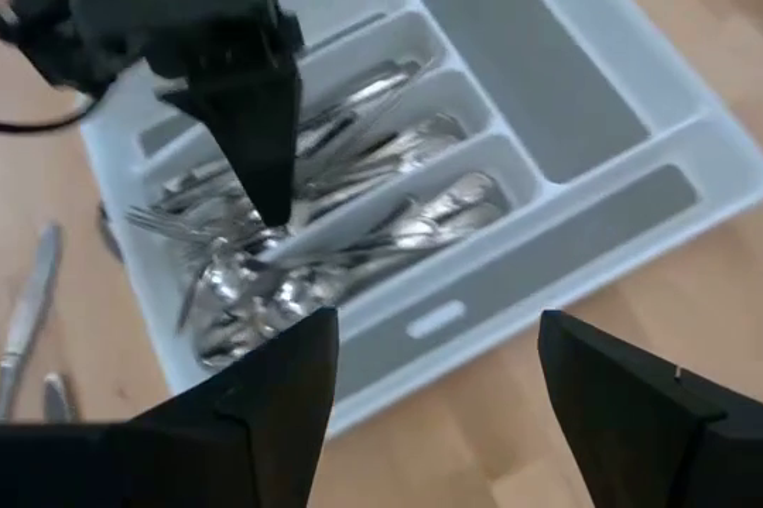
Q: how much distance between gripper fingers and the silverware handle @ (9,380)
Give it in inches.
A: 15.0 inches
